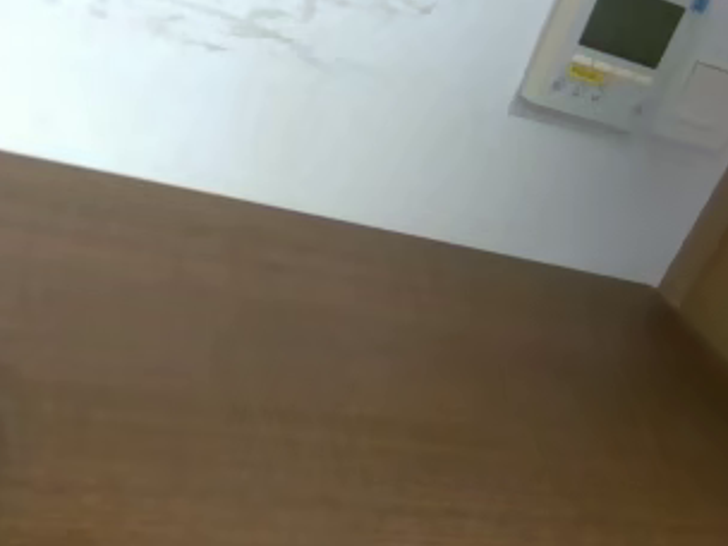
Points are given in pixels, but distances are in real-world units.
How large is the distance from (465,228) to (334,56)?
0.658 feet

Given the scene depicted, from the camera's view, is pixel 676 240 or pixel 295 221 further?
pixel 676 240

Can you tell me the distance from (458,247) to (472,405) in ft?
0.818

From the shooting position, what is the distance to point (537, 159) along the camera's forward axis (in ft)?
2.250

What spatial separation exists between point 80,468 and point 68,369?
69 mm

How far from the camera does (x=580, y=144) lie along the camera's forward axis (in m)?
0.690

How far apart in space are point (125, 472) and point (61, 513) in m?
0.036

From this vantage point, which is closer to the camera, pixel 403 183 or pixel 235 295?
pixel 235 295

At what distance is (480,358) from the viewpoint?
53.9 cm

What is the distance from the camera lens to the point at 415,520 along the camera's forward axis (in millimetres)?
371

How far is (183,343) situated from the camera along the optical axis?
0.438 meters

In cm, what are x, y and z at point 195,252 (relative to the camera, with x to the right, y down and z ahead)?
(-11.5, -1.4, 53.3)

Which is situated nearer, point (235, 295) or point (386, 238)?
point (235, 295)

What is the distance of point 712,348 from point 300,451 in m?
0.468

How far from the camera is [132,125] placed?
1.924ft

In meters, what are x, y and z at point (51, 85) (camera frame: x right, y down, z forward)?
(-0.223, -0.134, 0.558)

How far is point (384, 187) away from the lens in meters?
0.663

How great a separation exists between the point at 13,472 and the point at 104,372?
8.2 centimetres

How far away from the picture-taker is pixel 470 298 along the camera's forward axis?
2.033 ft

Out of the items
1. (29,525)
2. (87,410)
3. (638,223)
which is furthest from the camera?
(638,223)

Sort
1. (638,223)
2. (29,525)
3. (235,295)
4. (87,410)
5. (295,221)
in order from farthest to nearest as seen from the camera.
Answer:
(638,223) → (295,221) → (235,295) → (87,410) → (29,525)

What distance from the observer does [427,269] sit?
0.639m

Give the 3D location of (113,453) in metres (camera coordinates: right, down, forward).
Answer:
(-0.112, 0.081, 0.344)
